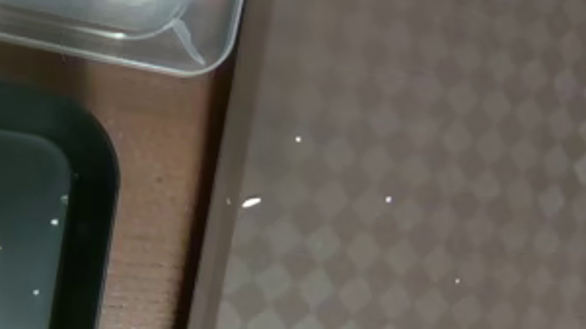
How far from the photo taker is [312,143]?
0.252 metres

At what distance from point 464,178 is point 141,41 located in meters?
0.147

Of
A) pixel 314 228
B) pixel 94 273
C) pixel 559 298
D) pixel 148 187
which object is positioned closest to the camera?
pixel 94 273

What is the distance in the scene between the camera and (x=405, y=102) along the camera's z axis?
0.888 ft

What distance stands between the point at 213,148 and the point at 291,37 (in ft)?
0.176

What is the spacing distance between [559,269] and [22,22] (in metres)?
0.248

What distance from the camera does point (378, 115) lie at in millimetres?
265

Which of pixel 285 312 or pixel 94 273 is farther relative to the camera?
pixel 285 312

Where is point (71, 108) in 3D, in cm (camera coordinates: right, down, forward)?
(-7.2, -1.8, 19.7)

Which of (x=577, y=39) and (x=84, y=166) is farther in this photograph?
(x=577, y=39)

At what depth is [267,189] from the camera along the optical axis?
0.243m

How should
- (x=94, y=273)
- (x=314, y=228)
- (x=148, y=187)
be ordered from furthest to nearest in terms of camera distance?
(x=314, y=228) → (x=148, y=187) → (x=94, y=273)

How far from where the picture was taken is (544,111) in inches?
11.83

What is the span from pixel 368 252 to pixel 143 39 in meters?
0.121

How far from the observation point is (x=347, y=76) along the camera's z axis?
0.852ft

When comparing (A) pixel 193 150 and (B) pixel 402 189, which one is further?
(B) pixel 402 189

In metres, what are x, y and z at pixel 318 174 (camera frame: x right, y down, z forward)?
(0.009, 0.004, 0.252)

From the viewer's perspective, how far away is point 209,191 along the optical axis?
0.235 metres

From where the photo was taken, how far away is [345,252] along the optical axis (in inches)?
10.08

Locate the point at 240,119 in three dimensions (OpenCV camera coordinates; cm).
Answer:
(-2.1, -1.7, 23.9)

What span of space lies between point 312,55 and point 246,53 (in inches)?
1.10

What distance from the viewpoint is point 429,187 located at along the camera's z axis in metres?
0.273
